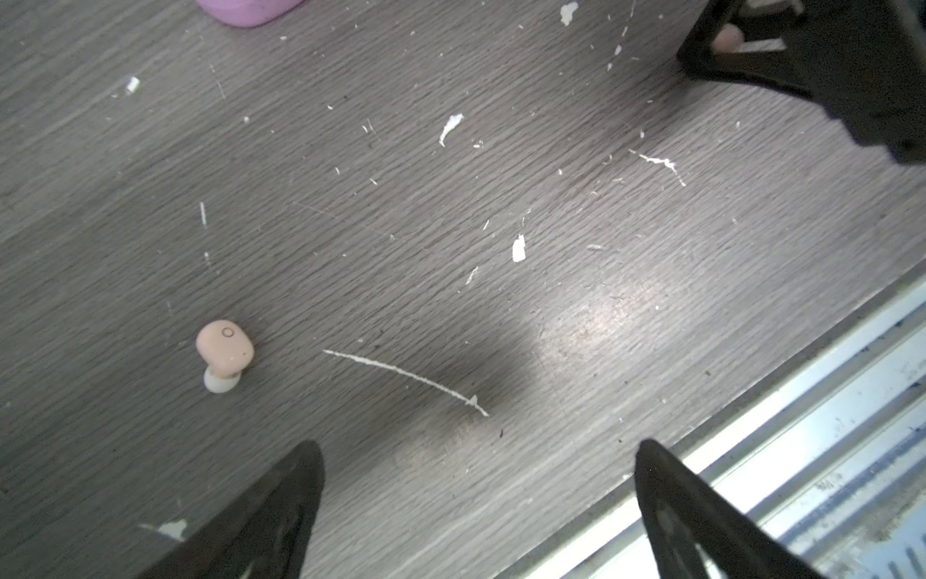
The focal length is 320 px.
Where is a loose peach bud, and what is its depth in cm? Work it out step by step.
Position in the image: (224, 351)
Edge pixels: (219, 320), (233, 388)
Apparent size = sqrt((233 - 219)^2 + (388 - 320)^2) = 69 px
True size: about 2.7 cm
Distance from the camera = focal length * true size / apparent size = 320 * 2.7 / 69 = 12.5 cm
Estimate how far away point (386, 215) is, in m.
0.146
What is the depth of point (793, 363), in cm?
16.3
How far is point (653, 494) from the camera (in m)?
0.083
